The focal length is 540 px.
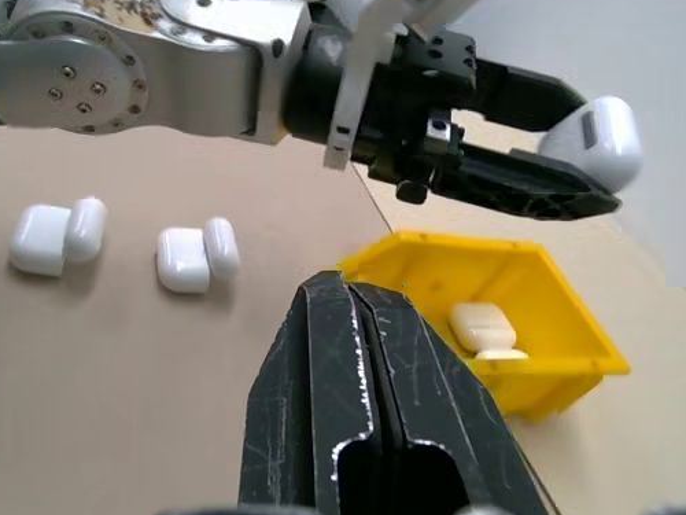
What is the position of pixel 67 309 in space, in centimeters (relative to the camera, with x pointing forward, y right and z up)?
(30.6, -16.1, -3.0)

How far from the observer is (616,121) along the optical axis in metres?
0.229

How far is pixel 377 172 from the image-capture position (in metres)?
0.246

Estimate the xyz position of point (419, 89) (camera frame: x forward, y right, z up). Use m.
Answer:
(0.219, 0.030, 0.067)

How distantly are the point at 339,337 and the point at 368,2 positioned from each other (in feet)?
0.528

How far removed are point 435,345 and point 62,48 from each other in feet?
0.642

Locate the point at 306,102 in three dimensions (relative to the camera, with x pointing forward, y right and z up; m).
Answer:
(0.228, -0.015, 0.065)

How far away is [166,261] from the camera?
1.133 feet

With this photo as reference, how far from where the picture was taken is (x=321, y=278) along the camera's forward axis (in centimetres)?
8.5

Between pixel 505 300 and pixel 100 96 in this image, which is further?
pixel 505 300

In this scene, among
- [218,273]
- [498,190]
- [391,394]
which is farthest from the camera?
[218,273]

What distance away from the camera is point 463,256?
385 millimetres

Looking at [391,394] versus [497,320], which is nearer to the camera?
[391,394]

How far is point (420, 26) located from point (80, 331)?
0.789ft

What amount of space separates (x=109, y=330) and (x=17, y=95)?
14.4 centimetres

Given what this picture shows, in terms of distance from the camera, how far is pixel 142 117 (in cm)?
22.6

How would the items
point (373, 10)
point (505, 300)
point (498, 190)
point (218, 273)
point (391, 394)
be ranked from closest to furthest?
point (391, 394) < point (373, 10) < point (498, 190) < point (218, 273) < point (505, 300)

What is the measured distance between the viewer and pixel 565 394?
356 mm

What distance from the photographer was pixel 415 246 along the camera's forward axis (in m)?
0.359

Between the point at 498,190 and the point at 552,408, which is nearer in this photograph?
the point at 498,190

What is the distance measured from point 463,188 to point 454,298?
193 mm

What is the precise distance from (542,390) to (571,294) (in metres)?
0.080

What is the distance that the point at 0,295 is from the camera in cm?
29.5
